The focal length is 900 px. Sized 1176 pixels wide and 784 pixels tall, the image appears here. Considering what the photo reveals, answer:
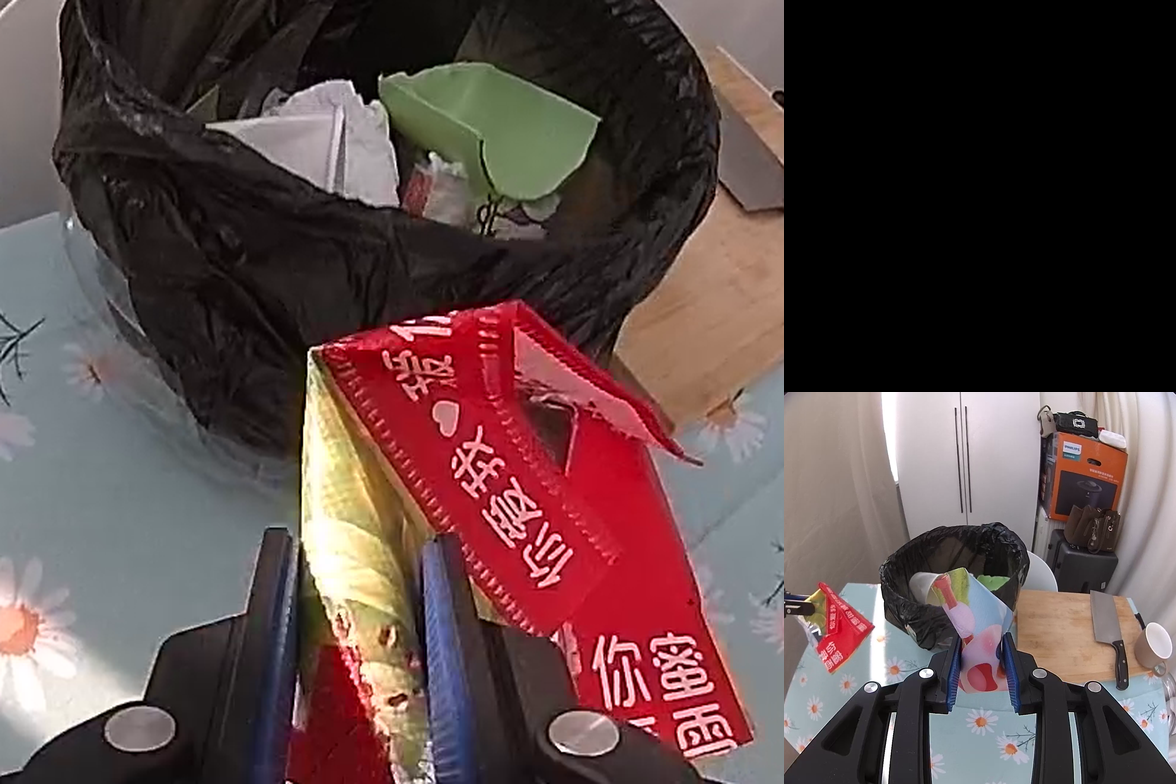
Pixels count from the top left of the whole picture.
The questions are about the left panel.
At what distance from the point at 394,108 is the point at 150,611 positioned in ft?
0.793

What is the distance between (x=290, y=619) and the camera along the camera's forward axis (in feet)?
0.340

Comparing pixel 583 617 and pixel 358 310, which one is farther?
pixel 358 310

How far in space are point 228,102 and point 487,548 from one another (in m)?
0.349

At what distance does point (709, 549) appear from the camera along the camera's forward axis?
1.417 ft

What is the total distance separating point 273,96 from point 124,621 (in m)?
0.254

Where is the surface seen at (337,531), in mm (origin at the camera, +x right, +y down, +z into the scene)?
(-7, 18, 118)

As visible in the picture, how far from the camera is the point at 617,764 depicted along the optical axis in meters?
0.074

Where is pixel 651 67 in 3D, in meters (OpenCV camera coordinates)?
(0.109, -0.133, 0.345)

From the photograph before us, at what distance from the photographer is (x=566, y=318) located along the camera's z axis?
26.7cm

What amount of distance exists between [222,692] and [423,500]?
4.6 centimetres

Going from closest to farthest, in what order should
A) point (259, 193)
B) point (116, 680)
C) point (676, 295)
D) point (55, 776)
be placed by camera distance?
point (55, 776) < point (259, 193) < point (116, 680) < point (676, 295)

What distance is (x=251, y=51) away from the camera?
40.9cm

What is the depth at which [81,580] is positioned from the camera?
13.26 inches

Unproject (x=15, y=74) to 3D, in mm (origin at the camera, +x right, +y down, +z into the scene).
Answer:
(-205, -171, 438)

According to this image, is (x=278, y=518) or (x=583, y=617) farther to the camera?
(x=278, y=518)

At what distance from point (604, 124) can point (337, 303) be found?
0.200m

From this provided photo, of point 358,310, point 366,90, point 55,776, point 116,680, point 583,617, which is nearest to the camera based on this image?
point 55,776

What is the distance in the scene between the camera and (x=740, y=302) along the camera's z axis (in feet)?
1.710

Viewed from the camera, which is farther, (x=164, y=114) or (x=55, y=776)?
(x=164, y=114)

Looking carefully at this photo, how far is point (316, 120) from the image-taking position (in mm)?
311

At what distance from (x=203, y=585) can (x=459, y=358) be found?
0.251 meters

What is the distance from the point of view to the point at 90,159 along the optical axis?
0.800 ft
